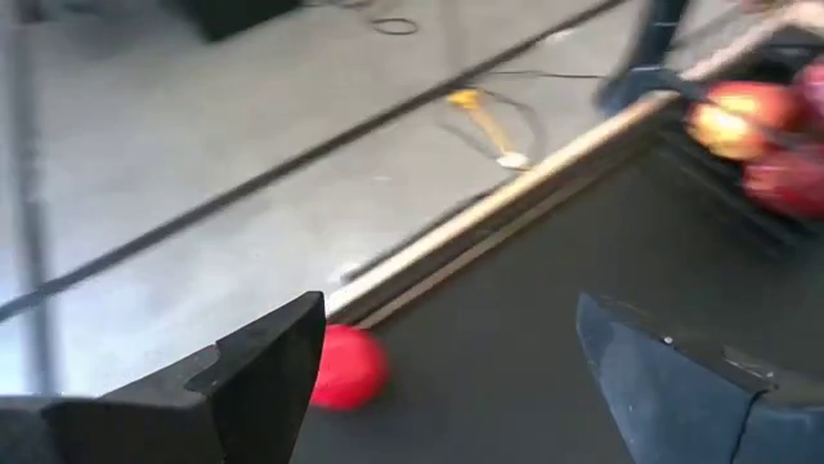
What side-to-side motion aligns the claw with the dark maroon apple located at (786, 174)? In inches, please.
Right 12.8 in
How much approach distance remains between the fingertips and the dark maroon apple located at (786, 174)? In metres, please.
About 0.274 m
